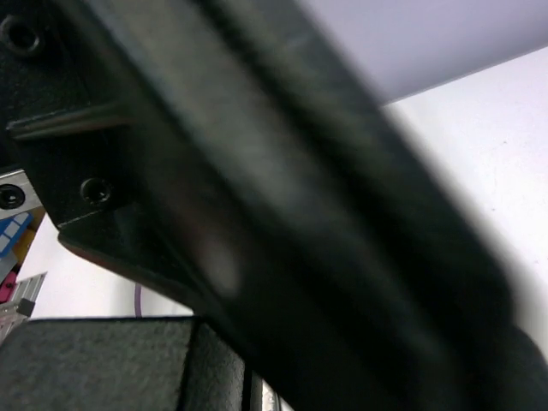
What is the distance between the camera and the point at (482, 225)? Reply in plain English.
The camera sees the point at (482, 225) at a depth of 0.442 metres.
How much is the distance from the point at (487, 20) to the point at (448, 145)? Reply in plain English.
The segment joining the point at (487, 20) and the point at (448, 145) has a length of 0.257 metres.
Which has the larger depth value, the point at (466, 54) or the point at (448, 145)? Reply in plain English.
Between the point at (466, 54) and the point at (448, 145), the greater distance from the camera belongs to the point at (466, 54).
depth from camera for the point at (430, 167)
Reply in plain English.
The point at (430, 167) has a depth from the camera of 0.522 metres.
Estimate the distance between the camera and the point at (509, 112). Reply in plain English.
From where the picture was taken, the point at (509, 112) is about 0.529 metres away.
